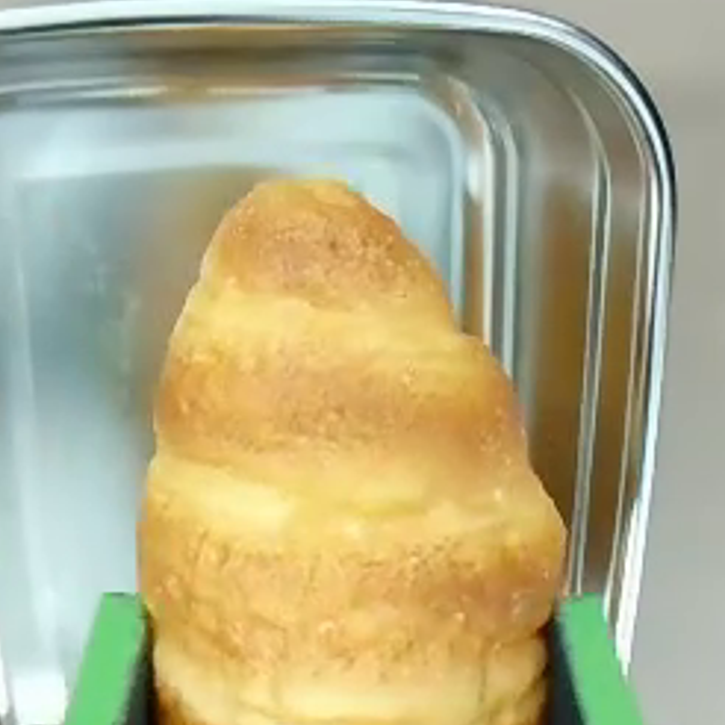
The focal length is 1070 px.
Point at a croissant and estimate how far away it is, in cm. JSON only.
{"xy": [349, 540], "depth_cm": 12.0}
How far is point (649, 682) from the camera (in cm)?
24.5
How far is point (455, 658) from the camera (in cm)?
12.1
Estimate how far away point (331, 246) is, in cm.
12.9
